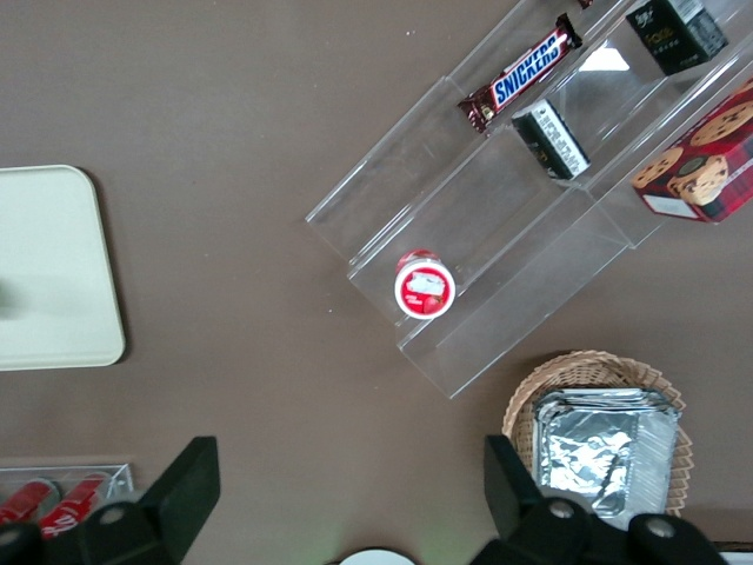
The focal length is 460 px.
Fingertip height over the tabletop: 0.433m
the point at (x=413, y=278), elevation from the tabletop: 0.174m
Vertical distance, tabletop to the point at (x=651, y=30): 0.116m
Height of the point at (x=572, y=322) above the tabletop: 0.000m
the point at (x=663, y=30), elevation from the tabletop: 0.128m
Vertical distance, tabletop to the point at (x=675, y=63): 0.116m
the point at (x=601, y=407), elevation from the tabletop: 0.066m
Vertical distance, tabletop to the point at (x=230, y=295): 0.000m
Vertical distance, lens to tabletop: 0.572m
